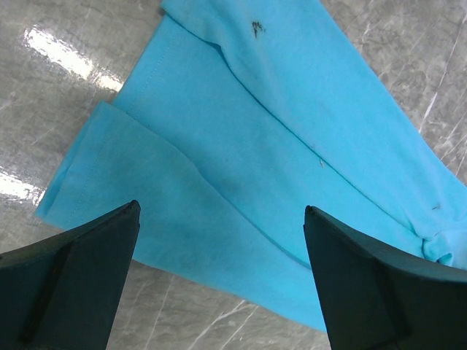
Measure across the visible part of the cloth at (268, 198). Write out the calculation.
True size ≈ 25.0 cm
Opposite edges: (229, 292), (339, 30)
Size in pixels = √((339 - 229)² + (292 - 30)²) = 284 px
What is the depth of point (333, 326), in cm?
10.6
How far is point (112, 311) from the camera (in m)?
0.117
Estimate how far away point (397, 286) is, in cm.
6.5
